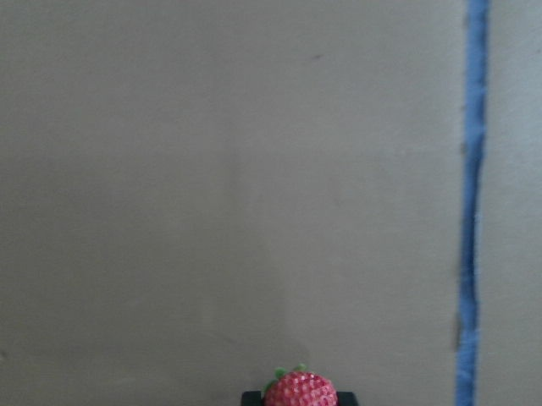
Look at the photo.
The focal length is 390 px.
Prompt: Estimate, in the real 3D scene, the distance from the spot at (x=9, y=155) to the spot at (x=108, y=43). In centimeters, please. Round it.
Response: roughly 6 cm

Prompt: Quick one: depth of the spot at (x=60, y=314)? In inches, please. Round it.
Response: 6 in.

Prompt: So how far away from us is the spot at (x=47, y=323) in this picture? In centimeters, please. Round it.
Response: It's about 16 cm away.

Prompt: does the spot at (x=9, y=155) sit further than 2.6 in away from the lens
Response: yes

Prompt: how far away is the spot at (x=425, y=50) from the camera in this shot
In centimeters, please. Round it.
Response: Depth: 16 cm.

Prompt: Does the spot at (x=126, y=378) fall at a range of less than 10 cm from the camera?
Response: no

